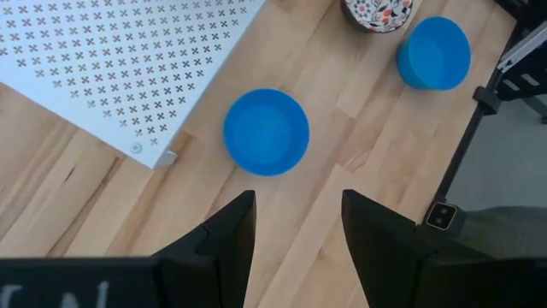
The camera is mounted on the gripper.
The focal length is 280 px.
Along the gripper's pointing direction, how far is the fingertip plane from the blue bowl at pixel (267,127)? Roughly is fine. 0.32 m
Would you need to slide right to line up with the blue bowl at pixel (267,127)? no
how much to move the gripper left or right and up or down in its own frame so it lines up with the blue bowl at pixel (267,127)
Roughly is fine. 0.02 m left; 0.05 m down
